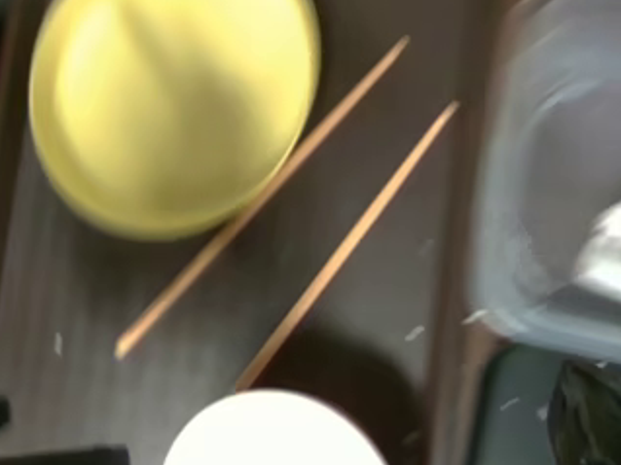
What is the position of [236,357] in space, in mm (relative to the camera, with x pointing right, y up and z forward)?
(-43, -70, 362)

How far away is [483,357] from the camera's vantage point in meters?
0.333

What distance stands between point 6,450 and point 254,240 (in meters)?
0.214

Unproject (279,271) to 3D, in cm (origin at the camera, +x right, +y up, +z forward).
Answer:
(-1.9, -2.1, 35.9)

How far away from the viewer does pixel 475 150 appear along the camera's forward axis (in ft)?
1.105

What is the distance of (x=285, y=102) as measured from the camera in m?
0.357

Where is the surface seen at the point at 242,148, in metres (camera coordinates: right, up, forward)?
(-0.040, 0.049, 0.364)

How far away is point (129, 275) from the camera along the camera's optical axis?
37.9 cm

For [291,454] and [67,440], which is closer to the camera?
[291,454]

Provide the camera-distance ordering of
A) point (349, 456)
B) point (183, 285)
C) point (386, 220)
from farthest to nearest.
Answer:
point (183, 285) > point (386, 220) > point (349, 456)

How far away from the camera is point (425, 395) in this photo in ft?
1.108

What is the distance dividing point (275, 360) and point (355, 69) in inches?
6.62

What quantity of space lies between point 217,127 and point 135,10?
0.097 m

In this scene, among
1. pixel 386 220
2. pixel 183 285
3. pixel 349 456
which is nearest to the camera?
pixel 349 456

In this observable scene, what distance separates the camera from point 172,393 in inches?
14.56

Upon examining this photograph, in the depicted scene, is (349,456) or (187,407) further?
(187,407)

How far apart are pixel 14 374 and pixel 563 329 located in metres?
0.322

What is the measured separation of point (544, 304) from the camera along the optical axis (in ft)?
1.065

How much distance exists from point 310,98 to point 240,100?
4.5 cm

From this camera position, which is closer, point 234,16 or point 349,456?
point 349,456

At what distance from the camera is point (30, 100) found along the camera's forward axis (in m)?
0.380

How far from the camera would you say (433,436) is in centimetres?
33.5

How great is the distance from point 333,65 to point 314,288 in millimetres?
125
